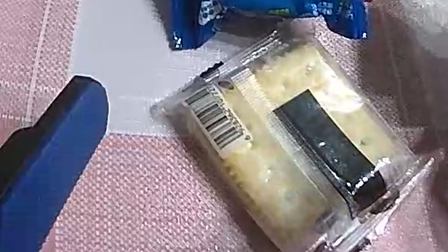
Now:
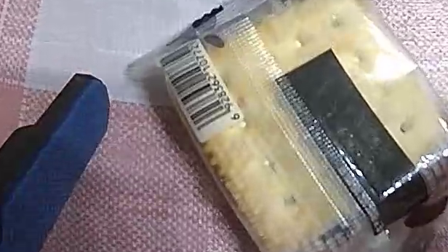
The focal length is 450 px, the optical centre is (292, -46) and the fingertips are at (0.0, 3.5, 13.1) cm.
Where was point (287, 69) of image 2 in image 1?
[279, 104]
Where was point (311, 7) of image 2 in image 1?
[292, 61]
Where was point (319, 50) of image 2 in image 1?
[300, 90]
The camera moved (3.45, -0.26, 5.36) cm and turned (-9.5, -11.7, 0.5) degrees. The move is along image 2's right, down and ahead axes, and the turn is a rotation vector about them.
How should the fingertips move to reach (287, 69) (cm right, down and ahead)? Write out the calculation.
Match in image 1: (279, 104)
Lens distortion: small
Without the rotation = (279, 104) rotated by (9.5, 11.7, -0.5) degrees = (372, 26)
Disparity in x = 372 − 287 = 85 px
Pixels from centre = 372 − 292 = 80 px
Depth = (focal length × move right − pixels from centre × move ahead) ÷ disparity = (450 × 3.45 − 80 × 5.36) ÷ 85 = (1552.5 − 428.8) ÷ 85 = 1123.7 ÷ 85 = 13.2 cm
Right of the camera = (x − centre x) × depth ÷ focal length = (287 − 292) × 13.2 ÷ 450 = -0.1 cm
Down from the camera = (y − centre y) × depth ÷ focal length = (69 − (-46)) × 13.2 ÷ 450 = 3.4 cm
Offset = (right, down, depth) − fingertips = (-0.1, 3.4, 13.2) − (0.0, 3.5, 13.1) = (-0.1, -0.1, 0.1) cm
Would closing now pinch that exact spot? yes
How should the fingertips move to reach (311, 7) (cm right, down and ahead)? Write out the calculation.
Match in image 1: (292, 61)
Lens distortion: small
Without the rotation = (292, 61) rotated by (9.5, 11.7, -0.5) degrees = (385, -15)
Disparity in x = 385 − 311 = 74 px
Pixels from centre = 385 − 292 = 93 px
Depth = (focal length × move right − pixels from centre × move ahead) ÷ disparity = (450 × 3.45 − 93 × 5.36) ÷ 74 = (1552.5 − 498.48) ÷ 74 = 1054.02 ÷ 74 = 14.2 cm
Right of the camera = (x − centre x) × depth ÷ focal length = (311 − 292) × 14.2 ÷ 450 = 0.6 cm
Down from the camera = (y − centre y) × depth ÷ focal length = (7 − (-46)) × 14.2 ÷ 450 = 1.7 cm
Offset = (right, down, depth) − fingertips = (0.6, 1.7, 14.2) − (0.0, 3.5, 13.1) = (0.6, -1.8, 1.1) cm
Would closing now pinch that exact spot? no
